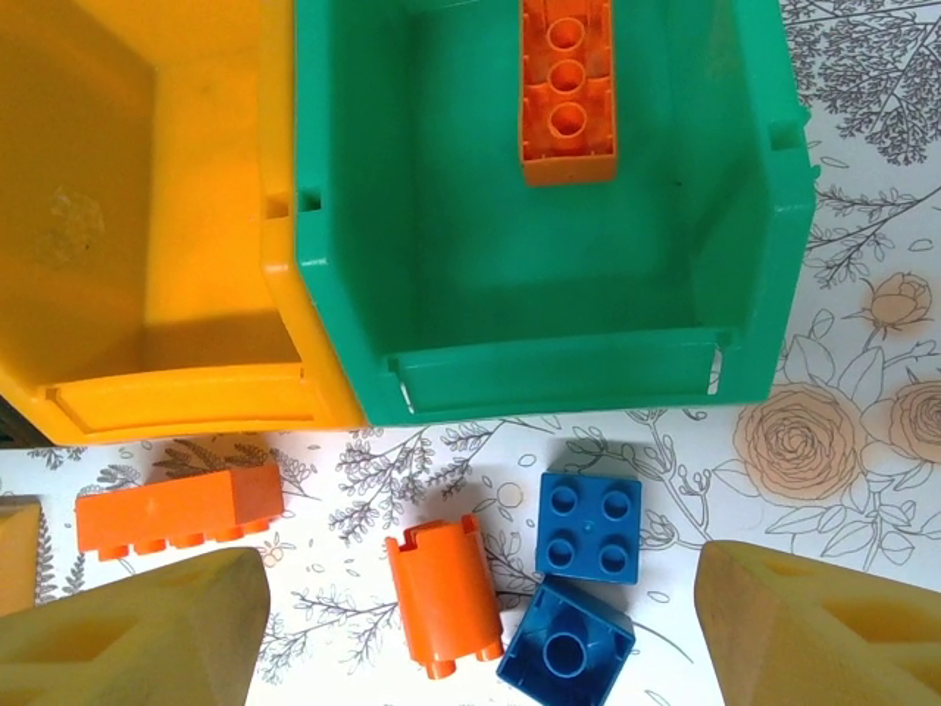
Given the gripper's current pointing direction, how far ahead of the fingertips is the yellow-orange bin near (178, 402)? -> 9.6 cm
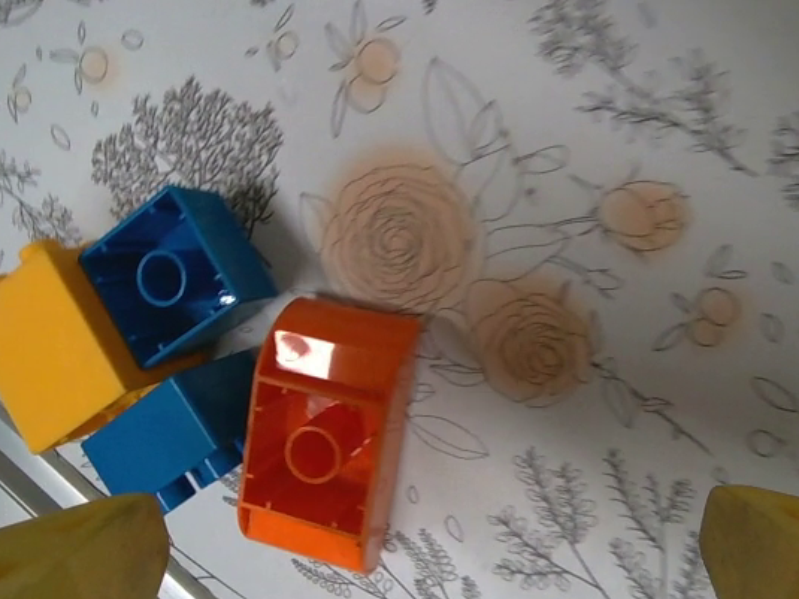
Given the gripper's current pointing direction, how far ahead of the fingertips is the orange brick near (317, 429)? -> 3.5 cm
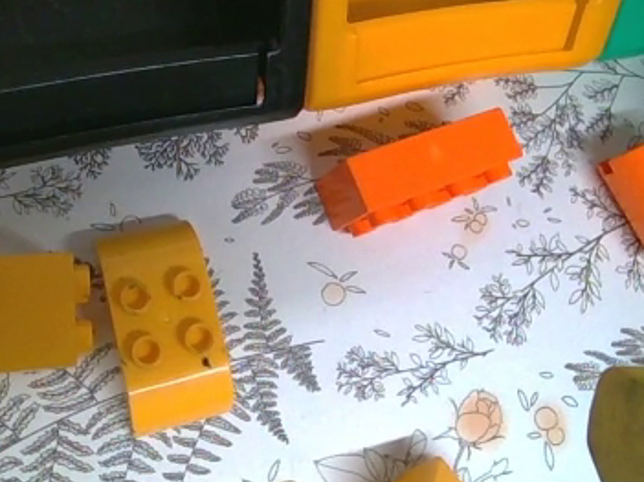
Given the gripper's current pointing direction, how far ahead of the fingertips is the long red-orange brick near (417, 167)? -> 13.9 cm
